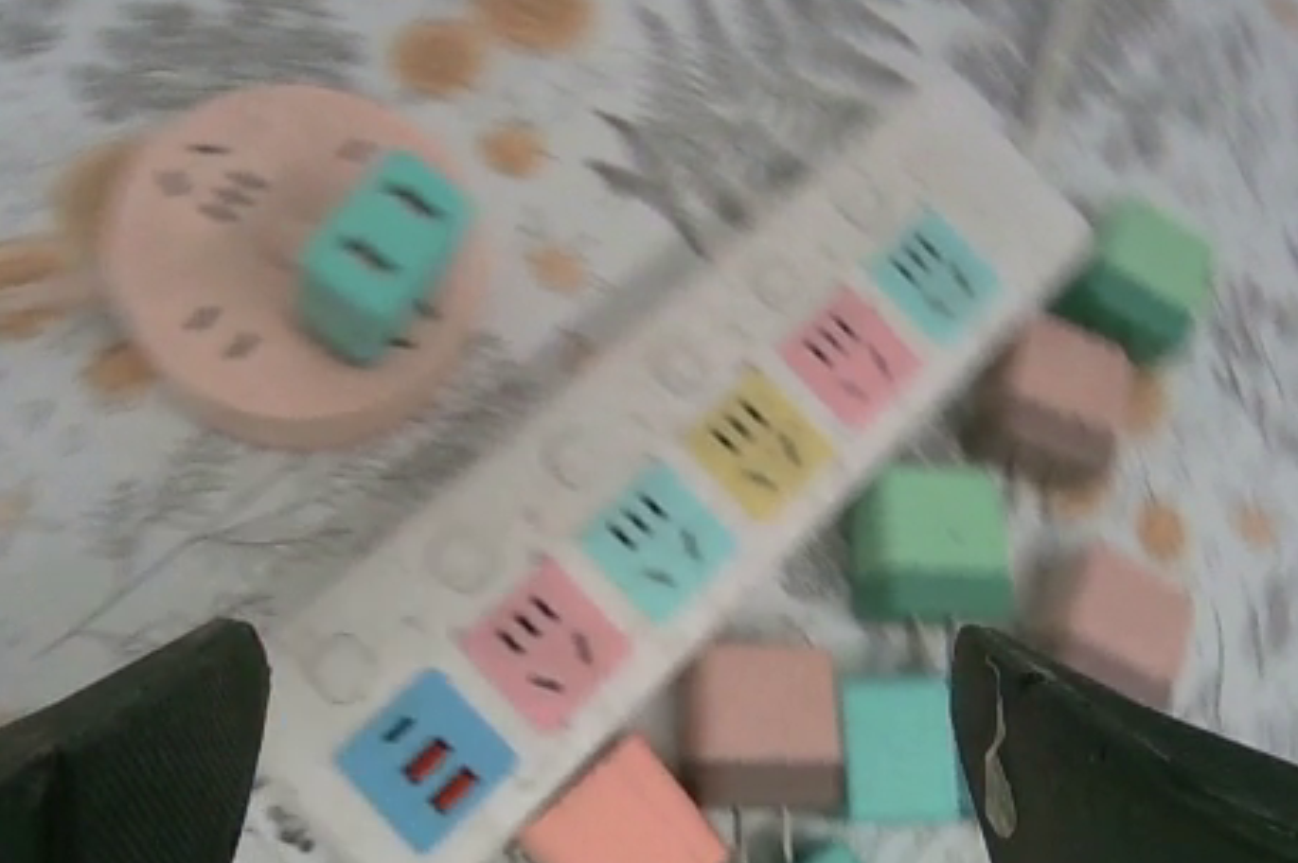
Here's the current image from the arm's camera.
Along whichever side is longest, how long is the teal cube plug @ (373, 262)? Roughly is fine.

About 53 millimeters.

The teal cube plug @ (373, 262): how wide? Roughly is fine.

Roughly 30 millimeters.

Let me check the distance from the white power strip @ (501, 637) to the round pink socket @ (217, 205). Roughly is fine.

Straight line: 141 millimeters.

